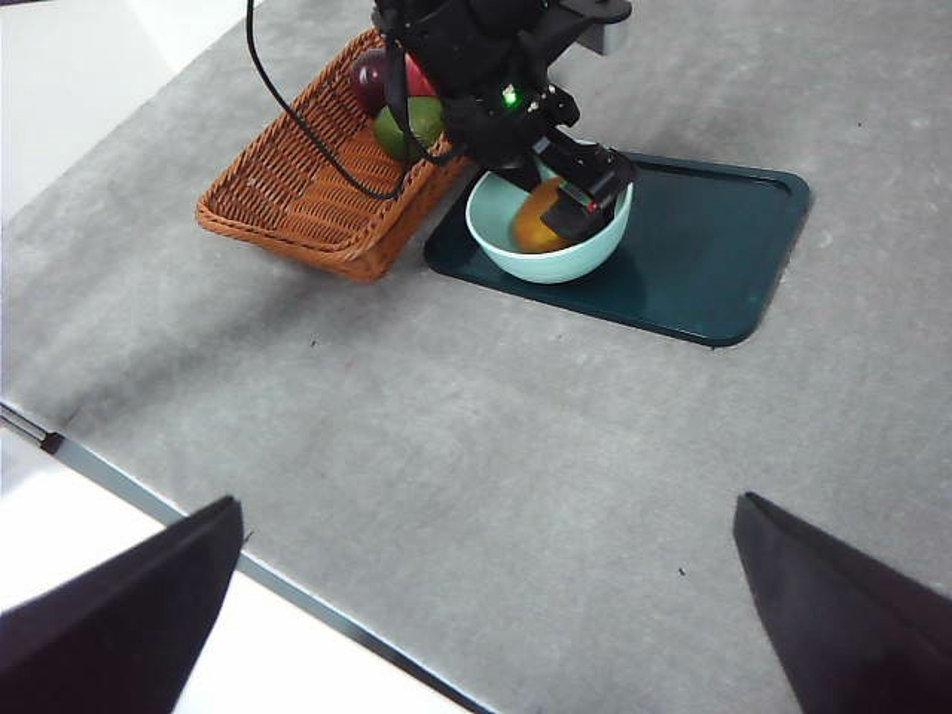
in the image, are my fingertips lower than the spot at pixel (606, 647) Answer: No.
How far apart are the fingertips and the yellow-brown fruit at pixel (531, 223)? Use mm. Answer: It's 380 millimeters.
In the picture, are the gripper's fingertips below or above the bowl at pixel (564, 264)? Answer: In the picture, the gripper's fingertips are below the bowl at pixel (564, 264).
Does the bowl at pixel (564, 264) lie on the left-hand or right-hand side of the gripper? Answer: Right, judging by the image.
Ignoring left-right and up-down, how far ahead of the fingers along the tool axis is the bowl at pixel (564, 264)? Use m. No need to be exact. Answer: 0.34 meters in the pointing direction.
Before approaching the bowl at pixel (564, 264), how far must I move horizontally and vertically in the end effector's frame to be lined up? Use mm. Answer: Move the gripper 51 millimeters right and 34 millimeters down.
